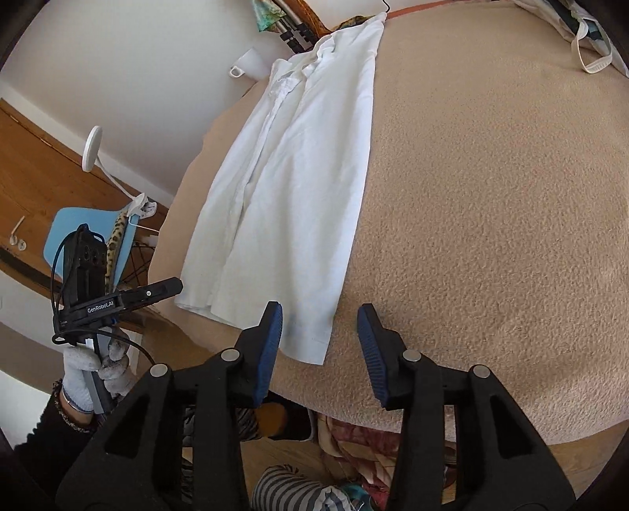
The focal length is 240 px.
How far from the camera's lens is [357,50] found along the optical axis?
0.838 feet

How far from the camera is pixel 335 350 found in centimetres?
12.3

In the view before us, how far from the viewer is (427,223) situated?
0.119 m

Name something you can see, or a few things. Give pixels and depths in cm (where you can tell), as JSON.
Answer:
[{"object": "white mug", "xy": [248, 63], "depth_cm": 46.4}, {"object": "blue chair", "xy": [70, 223]}]

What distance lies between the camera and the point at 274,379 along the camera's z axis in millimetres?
137

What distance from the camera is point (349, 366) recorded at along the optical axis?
11.5 cm

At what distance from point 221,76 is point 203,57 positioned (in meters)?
0.099

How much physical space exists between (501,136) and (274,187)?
0.598 ft

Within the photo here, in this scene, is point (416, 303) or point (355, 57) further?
point (355, 57)

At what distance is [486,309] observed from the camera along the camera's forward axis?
3.29 inches

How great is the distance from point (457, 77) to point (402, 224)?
15.1cm

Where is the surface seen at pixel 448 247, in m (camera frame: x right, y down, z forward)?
(0.065, 0.000, 0.106)

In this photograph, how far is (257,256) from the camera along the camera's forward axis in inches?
7.24

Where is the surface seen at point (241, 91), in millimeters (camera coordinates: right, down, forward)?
(-239, -503, 641)

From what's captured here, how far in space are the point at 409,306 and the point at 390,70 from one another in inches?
9.31

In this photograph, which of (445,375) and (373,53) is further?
(373,53)

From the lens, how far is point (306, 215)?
0.166m
